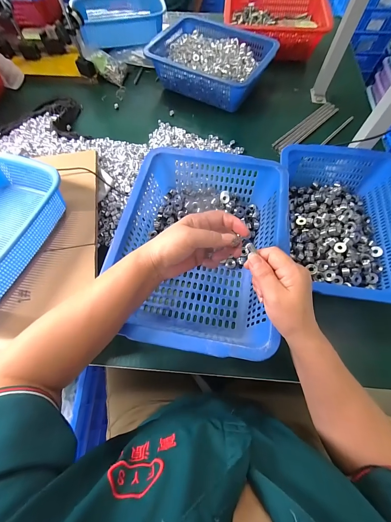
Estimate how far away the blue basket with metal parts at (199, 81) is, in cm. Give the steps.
Edge pixels: (153, 39), (259, 78)
True span: about 32.5 cm
Span in the image = sqrt((259 - 153)^2 + (78 - 39)^2) = 113 px
Focal length: about 240 px
Depth = focal length * true span / span in the image = 240 * 32.5 / 113 = 69.0 cm
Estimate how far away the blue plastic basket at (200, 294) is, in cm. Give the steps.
Edge pixels: (194, 150), (196, 352)
True span: about 37.1 cm
Span in the image = sqrt((196 - 194)^2 + (352 - 150)^2) = 202 px
Depth = focal length * true span / span in the image = 240 * 37.1 / 202 = 44.1 cm
